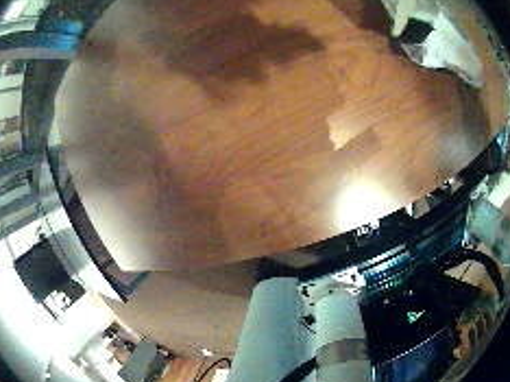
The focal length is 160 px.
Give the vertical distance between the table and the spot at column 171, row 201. Roughly 0.000 m.
